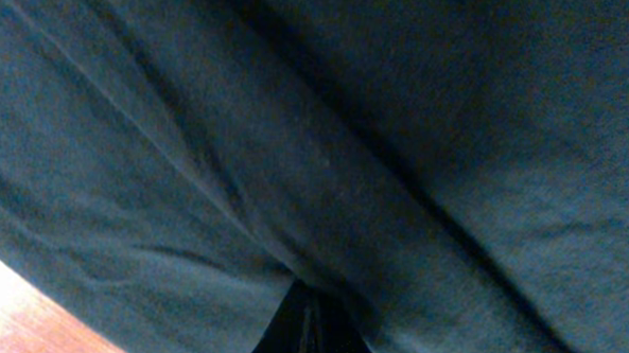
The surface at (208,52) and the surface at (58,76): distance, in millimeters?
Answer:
44 millimeters.
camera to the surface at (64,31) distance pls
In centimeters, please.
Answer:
8.4 centimeters.
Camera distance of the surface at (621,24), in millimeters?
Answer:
67 millimeters.
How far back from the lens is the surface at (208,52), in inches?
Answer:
3.1 inches.
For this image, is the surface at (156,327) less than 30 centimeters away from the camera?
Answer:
Yes.
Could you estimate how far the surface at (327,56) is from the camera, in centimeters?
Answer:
7.8 centimeters.
